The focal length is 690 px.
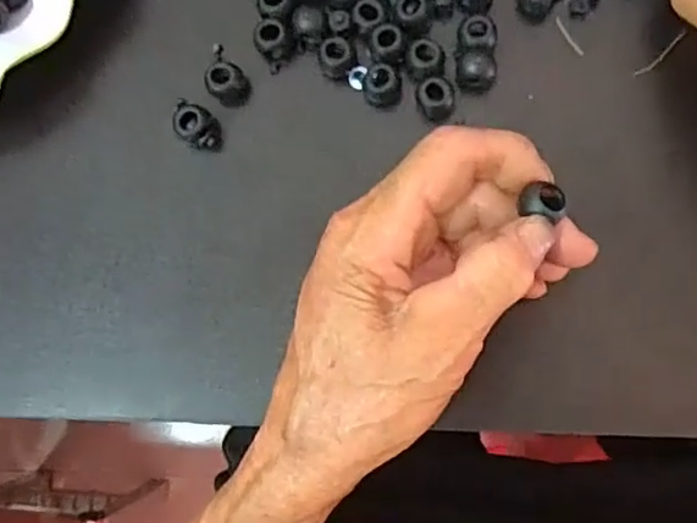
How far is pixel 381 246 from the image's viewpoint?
0.208 m

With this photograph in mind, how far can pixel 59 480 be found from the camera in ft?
3.608

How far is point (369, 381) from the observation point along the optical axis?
8.03 inches

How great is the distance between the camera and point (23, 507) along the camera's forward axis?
1021mm

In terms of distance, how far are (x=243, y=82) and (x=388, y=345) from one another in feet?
0.453

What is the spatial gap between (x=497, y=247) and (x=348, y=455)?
0.253 ft

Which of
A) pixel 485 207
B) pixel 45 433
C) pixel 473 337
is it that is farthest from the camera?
pixel 45 433

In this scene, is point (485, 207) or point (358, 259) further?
point (485, 207)

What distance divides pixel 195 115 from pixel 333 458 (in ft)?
0.480

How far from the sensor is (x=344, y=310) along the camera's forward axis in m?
0.207

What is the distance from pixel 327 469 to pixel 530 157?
117 millimetres

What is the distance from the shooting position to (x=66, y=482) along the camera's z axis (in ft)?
3.617

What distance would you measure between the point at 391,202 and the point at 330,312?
38mm

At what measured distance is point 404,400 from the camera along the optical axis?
203 mm

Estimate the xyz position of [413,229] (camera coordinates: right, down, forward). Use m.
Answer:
(0.020, -0.010, 0.212)

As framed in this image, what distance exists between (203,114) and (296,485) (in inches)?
5.87

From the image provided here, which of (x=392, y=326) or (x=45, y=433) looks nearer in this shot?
(x=392, y=326)

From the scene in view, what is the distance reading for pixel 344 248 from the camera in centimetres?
21.0

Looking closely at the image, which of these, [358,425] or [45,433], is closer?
[358,425]

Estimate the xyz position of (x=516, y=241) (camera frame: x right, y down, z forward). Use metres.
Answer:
(0.052, -0.006, 0.212)

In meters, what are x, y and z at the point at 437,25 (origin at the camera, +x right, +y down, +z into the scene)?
(0.037, -0.099, 0.289)

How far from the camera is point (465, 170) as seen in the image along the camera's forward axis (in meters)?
0.215

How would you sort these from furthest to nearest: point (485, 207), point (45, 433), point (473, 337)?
point (45, 433) > point (485, 207) > point (473, 337)
